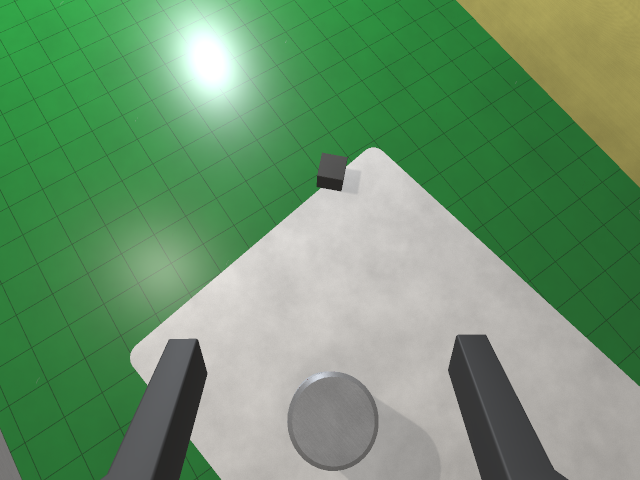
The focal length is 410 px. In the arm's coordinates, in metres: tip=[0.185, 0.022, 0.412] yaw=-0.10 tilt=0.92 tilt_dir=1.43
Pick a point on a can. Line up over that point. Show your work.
Can: pixel (332, 421)
Going straight down, the gripper lands at: (311, 367)
Offset right in the picture ≈ 0.015 m
Offset up in the picture ≈ -0.043 m
Picture right, in the arm's axes = (cos(yaw), sin(yaw)) = (cos(-0.10), sin(-0.10)) = (0.995, -0.100)
Picture up, in the arm's axes = (-sin(yaw), cos(yaw)) = (0.100, 0.995)
Move = offset right · picture right + offset up · picture up = 0.015 · (0.995, -0.100) + (-0.043) · (0.100, 0.995) = (0.011, -0.044) m
Goal = tip + move = (0.185, 0.022) + (0.011, -0.044) = (0.196, -0.022) m
Length of the move = √(0.011² + (-0.044)²) = 0.045 m
Lined up already (within 0.02 m)? 0.045 ≥ 0.02, so no
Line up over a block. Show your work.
Block: pixel (331, 171)
Going straight down, the gripper lands at: (311, 367)
Offset right in the picture ≈ 0.024 m
Offset up in the picture ≈ 0.219 m
Picture right, in the arm's axes = (cos(yaw), sin(yaw)) = (cos(-0.10), sin(-0.10)) = (0.995, -0.100)
Picture up, in the arm's axes = (-sin(yaw), cos(yaw)) = (0.100, 0.995)
Move = offset right · picture right + offset up · picture up = 0.024 · (0.995, -0.100) + 0.219 · (0.100, 0.995) = (0.046, 0.216) m
Goal = tip + move = (0.185, 0.022) + (0.046, 0.216) = (0.231, 0.238) m
Length of the move = √(0.046² + 0.216²) = 0.221 m
Lined up already (within 0.02 m)? 0.221 ≥ 0.02, so no
